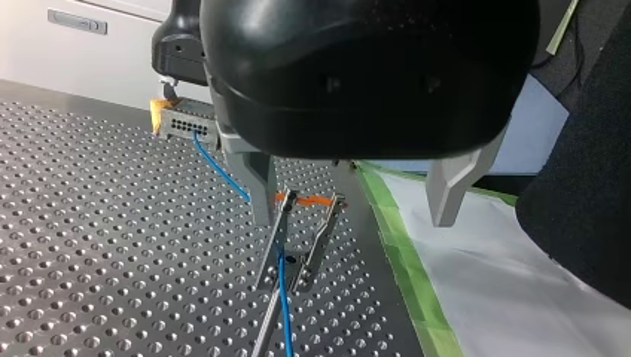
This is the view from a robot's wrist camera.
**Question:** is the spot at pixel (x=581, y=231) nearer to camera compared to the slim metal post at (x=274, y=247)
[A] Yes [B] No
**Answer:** [B] No

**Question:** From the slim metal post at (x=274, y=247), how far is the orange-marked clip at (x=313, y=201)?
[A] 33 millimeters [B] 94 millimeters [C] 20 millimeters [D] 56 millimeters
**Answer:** [A] 33 millimeters

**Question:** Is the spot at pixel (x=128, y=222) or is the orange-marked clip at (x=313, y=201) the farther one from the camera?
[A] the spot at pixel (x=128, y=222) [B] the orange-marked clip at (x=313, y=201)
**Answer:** [A] the spot at pixel (x=128, y=222)

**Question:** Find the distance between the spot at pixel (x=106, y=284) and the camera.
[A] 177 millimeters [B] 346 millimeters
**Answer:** [B] 346 millimeters

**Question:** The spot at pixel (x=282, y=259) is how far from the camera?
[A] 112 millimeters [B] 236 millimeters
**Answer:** [B] 236 millimeters

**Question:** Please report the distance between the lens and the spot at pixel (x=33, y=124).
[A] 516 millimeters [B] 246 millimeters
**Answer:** [A] 516 millimeters

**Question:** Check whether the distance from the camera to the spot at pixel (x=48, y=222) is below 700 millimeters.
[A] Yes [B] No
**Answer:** [A] Yes

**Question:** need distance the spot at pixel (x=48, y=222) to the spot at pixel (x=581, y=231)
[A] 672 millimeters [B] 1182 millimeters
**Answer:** [A] 672 millimeters

